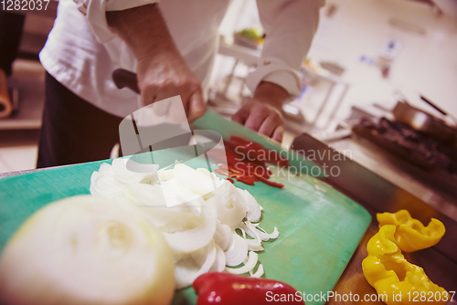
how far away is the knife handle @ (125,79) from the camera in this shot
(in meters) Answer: 0.439m.
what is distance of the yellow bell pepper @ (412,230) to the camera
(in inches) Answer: 15.7in.
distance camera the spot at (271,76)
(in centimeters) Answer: 55.3cm.
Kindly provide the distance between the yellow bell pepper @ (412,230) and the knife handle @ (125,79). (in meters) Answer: 0.429m.
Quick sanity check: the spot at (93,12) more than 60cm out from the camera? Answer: No.
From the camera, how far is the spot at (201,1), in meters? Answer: 0.513m.
